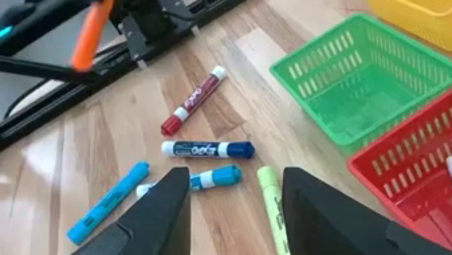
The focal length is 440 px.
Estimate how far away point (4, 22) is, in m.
1.156
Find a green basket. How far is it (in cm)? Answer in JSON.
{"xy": [364, 75], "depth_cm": 46.4}
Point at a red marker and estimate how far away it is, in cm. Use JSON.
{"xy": [207, 89], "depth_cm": 57.7}
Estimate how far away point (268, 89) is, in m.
0.529
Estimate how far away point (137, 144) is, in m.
0.578
